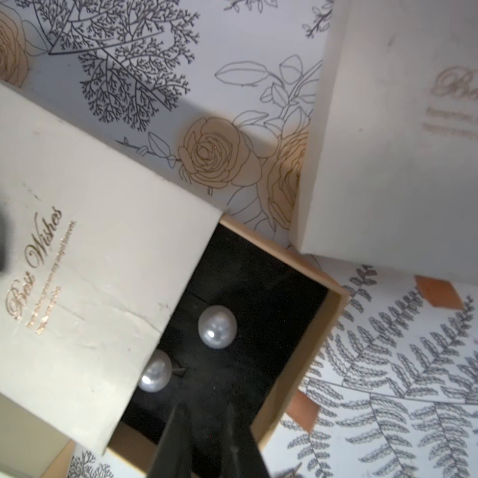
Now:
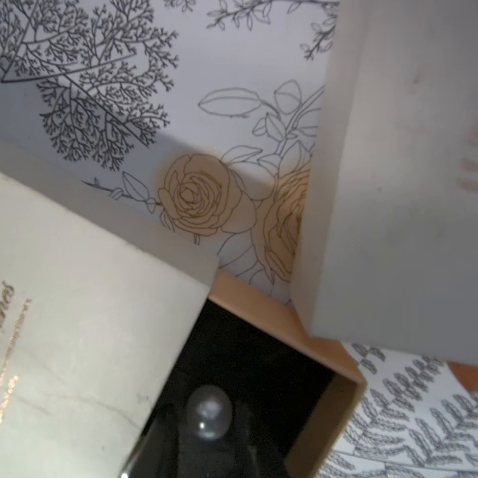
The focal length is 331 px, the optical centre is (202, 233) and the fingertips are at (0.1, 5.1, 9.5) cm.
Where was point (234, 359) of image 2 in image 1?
[240, 287]
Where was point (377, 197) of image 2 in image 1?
[358, 136]
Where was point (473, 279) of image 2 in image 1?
[436, 207]
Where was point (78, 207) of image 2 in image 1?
[116, 146]
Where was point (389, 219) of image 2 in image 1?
[368, 156]
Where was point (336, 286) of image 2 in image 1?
[325, 211]
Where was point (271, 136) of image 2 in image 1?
[276, 103]
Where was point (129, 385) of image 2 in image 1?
[152, 295]
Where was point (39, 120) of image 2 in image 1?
[79, 87]
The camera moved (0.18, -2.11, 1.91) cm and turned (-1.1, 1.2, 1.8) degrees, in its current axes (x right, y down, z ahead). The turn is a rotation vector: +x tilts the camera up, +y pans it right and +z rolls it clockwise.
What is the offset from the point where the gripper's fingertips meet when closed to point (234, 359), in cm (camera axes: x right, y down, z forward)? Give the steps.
Match in image 1: (240, 287)
Lens distortion: small
Without the rotation = (240, 287) rotated by (1.1, -1.2, -1.8) degrees = (234, 279)
Disparity in y = 279 - 359 = -80 px
Pixels from centre = 279 - 233 = 46 px
Depth = (focal length * move down - pixels from centre * move ahead) / disparity = (331 * (-2.11) - 46 * 1.91) / (-80) = (-698.41 - 87.86) / (-80) = -786.27 / (-80) = 9.8 cm
Right of the camera: about 0.9 cm
Down from the camera: about 3.5 cm
From the fingertips = (right, down, depth) - fingertips = (0.9, 3.5, 9.8) - (0.1, 5.1, 9.5) = (0.8, -1.6, 0.3) cm
Is that point where the fingertips would close? maybe
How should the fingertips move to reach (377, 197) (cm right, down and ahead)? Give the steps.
Match in image 1: (358, 136)
Lens distortion: small, but non-square pixels can throw off triangulation
Estimated depth: about 7.6 cm
Right of the camera = (x - centre x) * depth / focal length = (377 - 202) * 7.6 / 331 = 4.0 cm
Down from the camera = (y - centre y) * depth / focal length = (197 - 233) * 7.6 / 331 = -0.8 cm
From the fingertips = (right, down, depth) - fingertips = (4.0, -0.8, 7.6) - (0.1, 5.1, 9.5) = (3.9, -5.9, -1.9) cm
Is that point where the fingertips would close? no
